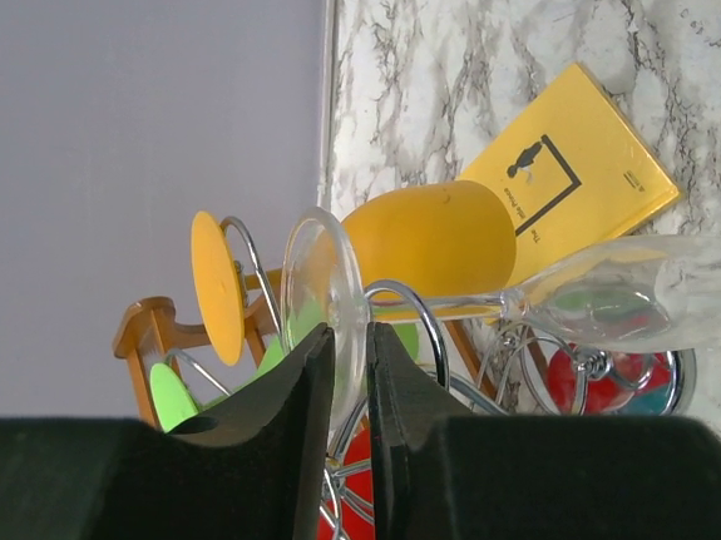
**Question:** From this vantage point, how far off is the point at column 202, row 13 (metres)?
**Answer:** Roughly 0.597 m.

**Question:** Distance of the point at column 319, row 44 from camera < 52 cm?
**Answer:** Nope.

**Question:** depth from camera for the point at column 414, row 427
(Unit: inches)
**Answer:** Roughly 2.8 in.

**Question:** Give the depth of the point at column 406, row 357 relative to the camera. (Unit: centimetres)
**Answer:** Roughly 11.1 cm.

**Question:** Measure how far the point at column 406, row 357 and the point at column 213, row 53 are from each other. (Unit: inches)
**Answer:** Roughly 24.1 in.

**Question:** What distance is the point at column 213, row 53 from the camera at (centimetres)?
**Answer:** Roughly 61.4 cm.

